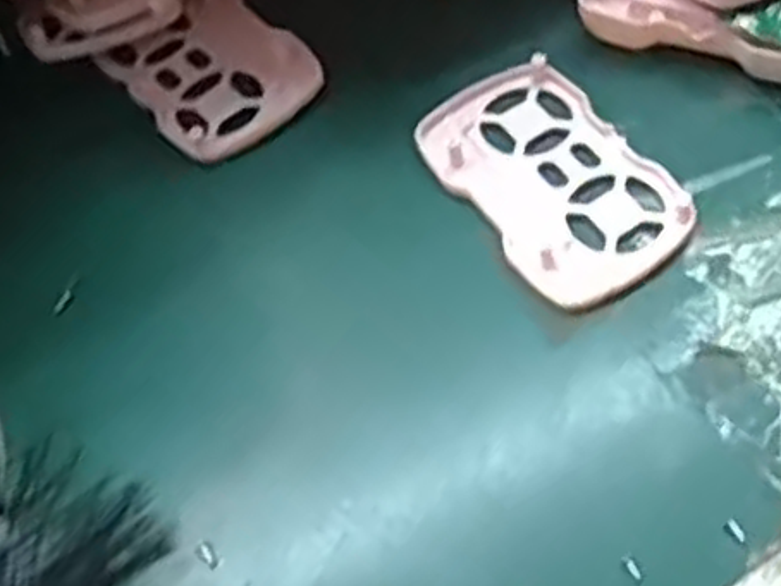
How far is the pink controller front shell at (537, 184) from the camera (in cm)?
34.1
